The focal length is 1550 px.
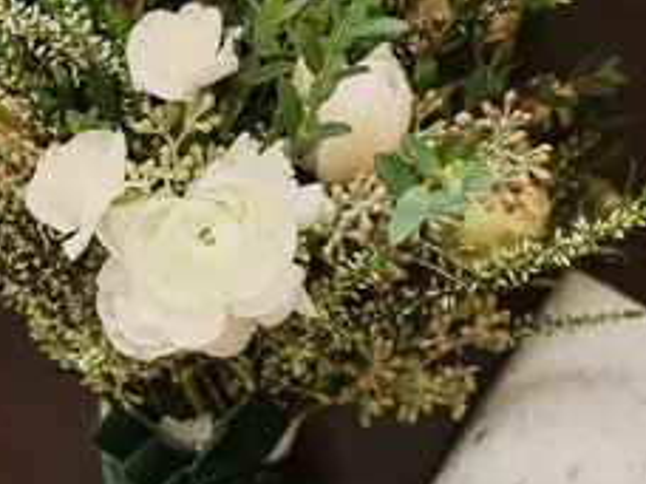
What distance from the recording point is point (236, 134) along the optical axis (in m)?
0.68

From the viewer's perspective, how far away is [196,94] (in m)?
0.62

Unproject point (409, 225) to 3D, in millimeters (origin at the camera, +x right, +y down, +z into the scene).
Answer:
(33, -7, 594)

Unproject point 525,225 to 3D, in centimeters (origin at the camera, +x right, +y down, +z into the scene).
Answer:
(9, -1, 72)

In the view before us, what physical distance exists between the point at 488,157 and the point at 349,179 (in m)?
0.06

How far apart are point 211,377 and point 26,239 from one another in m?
0.16

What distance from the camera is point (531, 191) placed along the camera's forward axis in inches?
28.0

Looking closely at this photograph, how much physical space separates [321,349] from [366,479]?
0.83 feet

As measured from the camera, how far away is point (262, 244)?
586mm

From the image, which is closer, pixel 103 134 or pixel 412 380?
pixel 103 134

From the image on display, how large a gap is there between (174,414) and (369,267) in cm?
24

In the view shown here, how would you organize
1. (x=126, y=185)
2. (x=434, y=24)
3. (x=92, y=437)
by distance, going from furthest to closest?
(x=92, y=437) → (x=434, y=24) → (x=126, y=185)

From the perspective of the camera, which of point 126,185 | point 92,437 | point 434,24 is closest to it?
point 126,185

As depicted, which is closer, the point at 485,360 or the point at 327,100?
the point at 327,100

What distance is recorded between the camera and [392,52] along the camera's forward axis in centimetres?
73

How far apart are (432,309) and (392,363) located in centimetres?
4

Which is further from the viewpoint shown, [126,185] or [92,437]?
[92,437]

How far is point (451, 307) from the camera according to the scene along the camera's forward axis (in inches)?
29.4

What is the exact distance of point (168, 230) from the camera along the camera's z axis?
0.59 metres

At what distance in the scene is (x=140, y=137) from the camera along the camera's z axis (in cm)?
67

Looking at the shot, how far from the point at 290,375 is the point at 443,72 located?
174 millimetres

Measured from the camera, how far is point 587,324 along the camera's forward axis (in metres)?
0.87

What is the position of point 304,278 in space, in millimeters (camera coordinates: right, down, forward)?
(-8, 16, 674)
